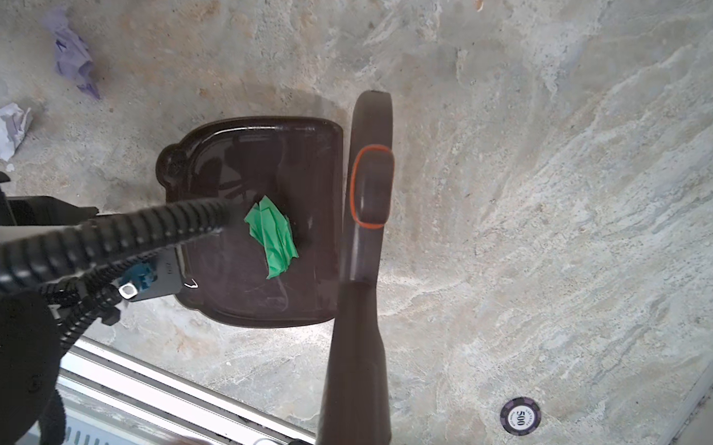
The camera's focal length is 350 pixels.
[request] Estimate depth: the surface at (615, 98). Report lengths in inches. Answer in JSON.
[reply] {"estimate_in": 12.7}
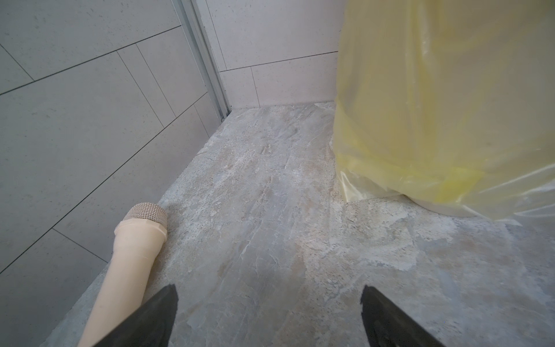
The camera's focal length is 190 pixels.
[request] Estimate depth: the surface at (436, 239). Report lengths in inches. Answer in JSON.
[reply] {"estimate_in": 6.6}
